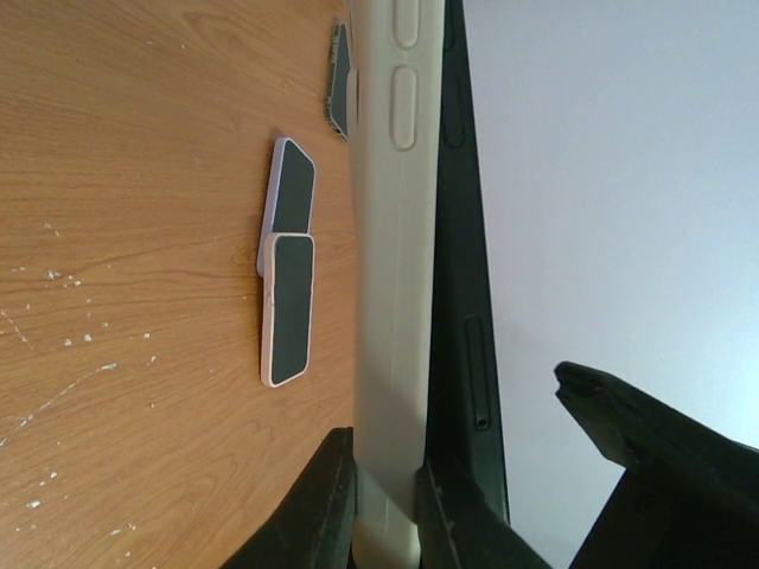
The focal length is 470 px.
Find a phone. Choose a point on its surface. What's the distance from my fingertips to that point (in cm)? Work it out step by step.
Where the fingertips would meet: pixel (382, 455), depth ≈ 9.5 cm
Phone: pixel (288, 251), depth ≈ 45.4 cm
Forward = object depth − fingertip depth = 45.4 − 9.5 = 35.9 cm
Right of the fingertips ≈ -8.6 cm
Down from the fingertips ≈ -6.8 cm
Straight-line distance = √(forward² + right² + down²) = √(35.9² + (-8.6)² + (-6.8)²) = 37.5 cm
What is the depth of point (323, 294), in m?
0.584
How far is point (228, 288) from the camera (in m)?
0.406
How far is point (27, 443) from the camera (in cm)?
24.4
